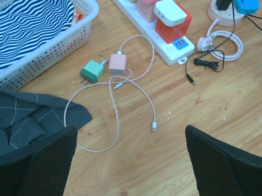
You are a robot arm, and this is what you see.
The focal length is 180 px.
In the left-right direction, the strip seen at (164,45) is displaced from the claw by 8 cm to the right.
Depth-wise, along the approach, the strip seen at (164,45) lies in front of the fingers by 32 cm.
